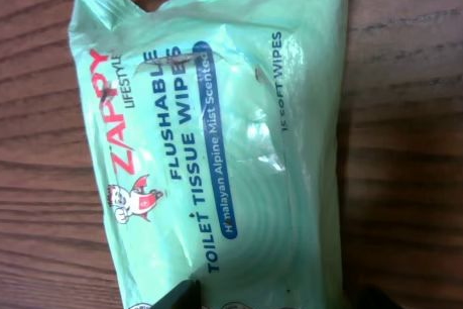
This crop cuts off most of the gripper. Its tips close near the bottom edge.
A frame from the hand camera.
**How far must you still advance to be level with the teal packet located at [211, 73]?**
About 8 millimetres, forward only.

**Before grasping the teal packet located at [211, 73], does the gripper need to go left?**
yes

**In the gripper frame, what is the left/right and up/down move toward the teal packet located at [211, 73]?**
It's 16 millimetres to the left and 62 millimetres up.

